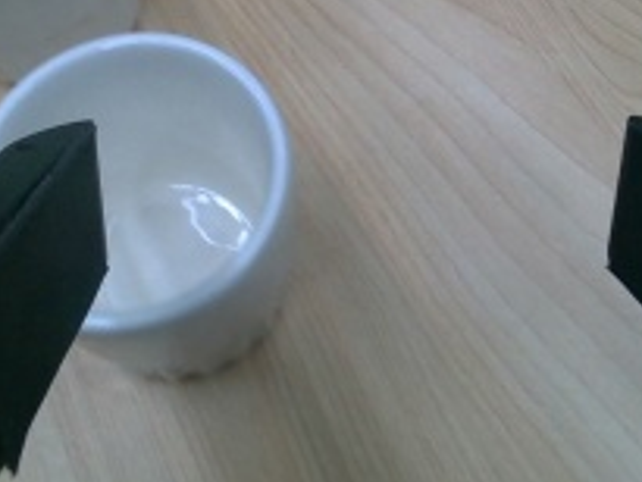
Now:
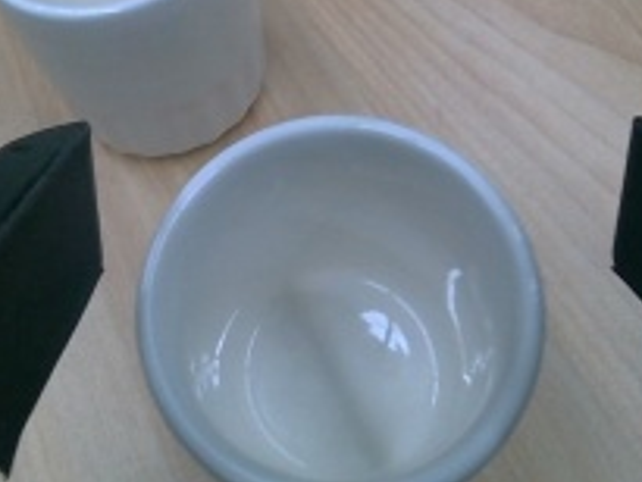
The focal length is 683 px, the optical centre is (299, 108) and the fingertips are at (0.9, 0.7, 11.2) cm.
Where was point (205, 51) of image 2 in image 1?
out of view
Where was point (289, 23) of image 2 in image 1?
out of view
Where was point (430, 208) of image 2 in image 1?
[232, 112]
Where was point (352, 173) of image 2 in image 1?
[168, 84]
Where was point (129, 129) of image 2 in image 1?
[4, 58]
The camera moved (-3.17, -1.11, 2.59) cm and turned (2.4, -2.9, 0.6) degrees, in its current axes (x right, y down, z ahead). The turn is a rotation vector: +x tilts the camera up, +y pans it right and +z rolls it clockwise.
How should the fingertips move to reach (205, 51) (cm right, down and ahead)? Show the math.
In image 1: out of view, so can't triangulate
Estimated depth ≈ 16.4 cm
Right of the camera = (x − centre x) × depth ÷ focal length = (205 − 299) × 16.4 ÷ 683 = -2.3 cm
Down from the camera = (y − centre y) × depth ÷ focal length = (51 − 108) × 16.4 ÷ 683 = -1.4 cm
From the fingertips = (right, down, depth) − fingertips = (-2.3, -1.4, 16.4) − (0.9, 0.7, 11.2) = (-3.2, -2.1, 5.2) cm
Would closing now pinch that exact spot? no
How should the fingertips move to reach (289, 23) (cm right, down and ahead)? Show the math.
In image 1: out of view, so can't triangulate
Estimated depth ≈ 22.2 cm
Right of the camera = (x − centre x) × depth ÷ focal length = (289 − 299) × 22.2 ÷ 683 = -0.3 cm
Down from the camera = (y − centre y) × depth ÷ focal length = (23 − 108) × 22.2 ÷ 683 = -2.8 cm
From the fingertips = (right, down, depth) − fingertips = (-0.3, -2.8, 22.2) − (0.9, 0.7, 11.2) = (-1.2, -3.5, 11.0) cm
Would closing now pinch that exact spot? no
